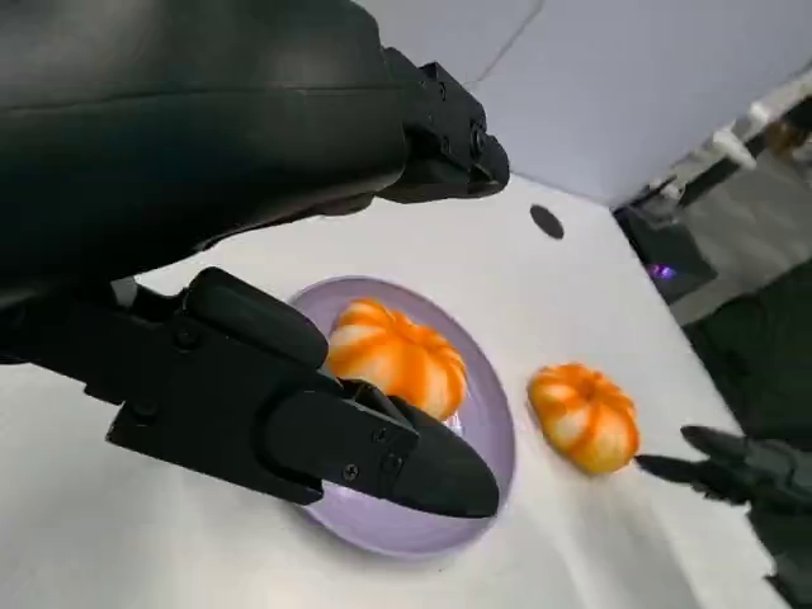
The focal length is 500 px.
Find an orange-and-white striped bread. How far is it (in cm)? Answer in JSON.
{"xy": [396, 359], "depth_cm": 30.3}
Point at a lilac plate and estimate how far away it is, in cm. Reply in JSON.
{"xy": [489, 438], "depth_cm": 37.9}
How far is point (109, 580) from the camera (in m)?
0.227
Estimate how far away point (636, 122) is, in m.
0.602
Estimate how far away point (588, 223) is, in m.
0.683
